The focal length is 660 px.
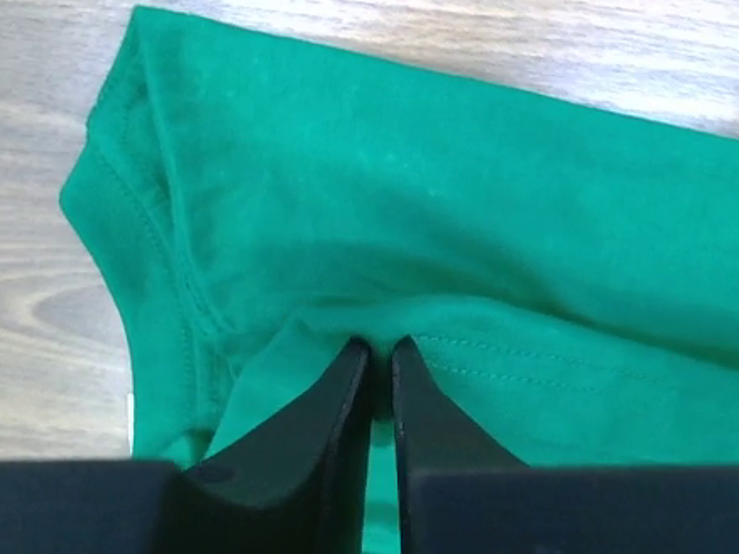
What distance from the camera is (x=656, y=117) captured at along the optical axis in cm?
18.9

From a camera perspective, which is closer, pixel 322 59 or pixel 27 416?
pixel 322 59

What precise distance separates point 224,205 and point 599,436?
131 millimetres

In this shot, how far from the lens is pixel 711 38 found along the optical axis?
0.183 metres

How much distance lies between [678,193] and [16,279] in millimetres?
201

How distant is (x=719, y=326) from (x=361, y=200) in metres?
0.119

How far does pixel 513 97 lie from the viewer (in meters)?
0.185

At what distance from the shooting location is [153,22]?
17.8 centimetres

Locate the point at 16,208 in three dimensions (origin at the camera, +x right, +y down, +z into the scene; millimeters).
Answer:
(-104, -20, 200)

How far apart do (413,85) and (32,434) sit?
0.163 metres

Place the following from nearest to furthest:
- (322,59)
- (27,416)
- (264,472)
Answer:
(264,472), (322,59), (27,416)

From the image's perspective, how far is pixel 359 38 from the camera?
0.609ft

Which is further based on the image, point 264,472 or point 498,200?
point 498,200

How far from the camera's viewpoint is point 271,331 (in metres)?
0.199

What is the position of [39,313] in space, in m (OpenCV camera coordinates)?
(-0.101, 0.011, 0.208)

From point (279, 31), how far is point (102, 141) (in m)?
0.057

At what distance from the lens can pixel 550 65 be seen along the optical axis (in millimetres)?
186

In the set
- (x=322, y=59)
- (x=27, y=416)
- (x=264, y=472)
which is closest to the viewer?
(x=264, y=472)

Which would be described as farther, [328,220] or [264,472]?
[328,220]

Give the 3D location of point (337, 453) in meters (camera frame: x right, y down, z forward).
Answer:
(-0.004, 0.023, 0.087)

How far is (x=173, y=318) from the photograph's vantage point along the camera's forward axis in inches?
8.03

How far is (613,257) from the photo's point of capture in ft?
0.642
